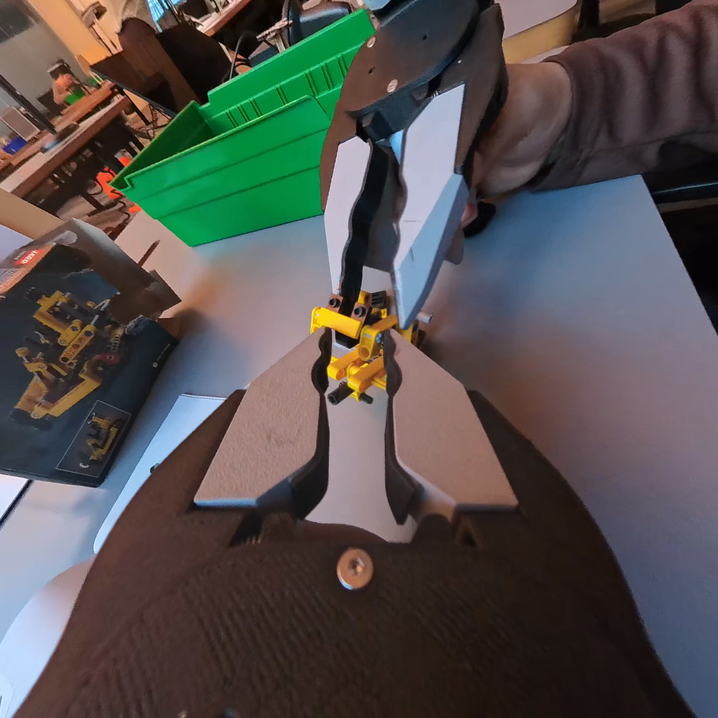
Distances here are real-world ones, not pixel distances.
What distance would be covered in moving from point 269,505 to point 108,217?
422.5 cm

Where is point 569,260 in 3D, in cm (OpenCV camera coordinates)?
(13.3, -6.3, 19.1)

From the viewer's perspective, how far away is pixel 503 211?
0.771ft

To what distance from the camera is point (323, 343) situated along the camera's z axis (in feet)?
0.389

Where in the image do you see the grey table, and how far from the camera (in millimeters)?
(563, 349), 163 millimeters

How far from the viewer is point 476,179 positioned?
0.604 feet

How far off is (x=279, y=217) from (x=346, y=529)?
327 millimetres

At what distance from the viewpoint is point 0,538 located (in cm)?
25.2

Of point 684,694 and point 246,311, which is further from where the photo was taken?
point 246,311

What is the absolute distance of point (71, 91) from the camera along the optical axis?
4.020 meters

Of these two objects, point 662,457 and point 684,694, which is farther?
point 662,457

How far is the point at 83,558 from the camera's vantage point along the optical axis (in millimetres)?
209

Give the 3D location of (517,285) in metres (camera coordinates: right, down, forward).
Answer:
(0.103, -0.048, 0.195)

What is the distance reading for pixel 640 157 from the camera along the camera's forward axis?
0.200m

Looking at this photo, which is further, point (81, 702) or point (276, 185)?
point (276, 185)

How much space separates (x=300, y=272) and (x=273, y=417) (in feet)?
0.771

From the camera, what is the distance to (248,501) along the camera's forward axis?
0.064 meters

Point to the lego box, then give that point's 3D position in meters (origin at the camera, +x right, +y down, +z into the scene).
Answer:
[70,349], at (-0.211, -0.007, 0.220)

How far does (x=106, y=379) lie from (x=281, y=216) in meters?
0.238
